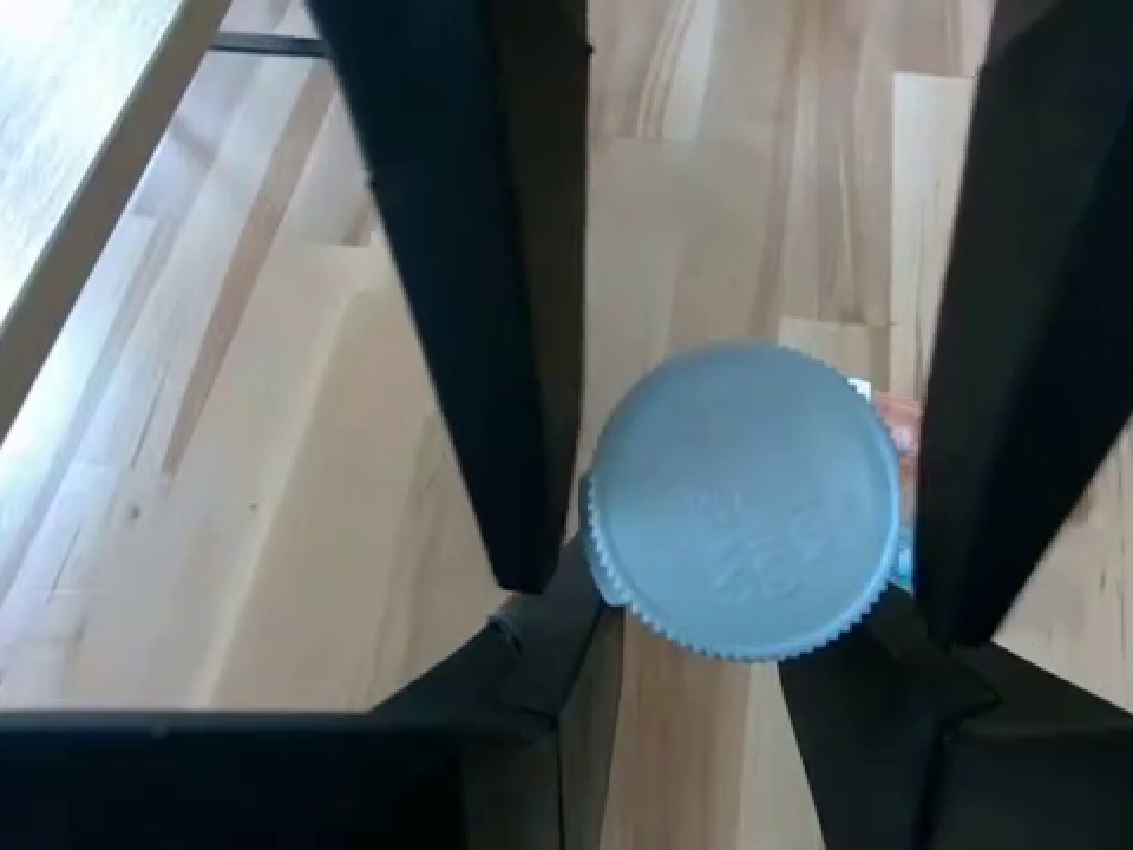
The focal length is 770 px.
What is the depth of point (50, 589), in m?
0.27
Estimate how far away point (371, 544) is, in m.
0.27
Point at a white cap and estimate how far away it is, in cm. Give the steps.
Position in the image: (742, 475)
Edges: (741, 345), (741, 659)
Apparent size = 659 - 345 = 314 px
True size ≈ 2.8 cm
Depth = focal length × true size / apparent size = 770 × 2.8 / 314 = 6.9 cm
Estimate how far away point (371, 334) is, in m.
0.31
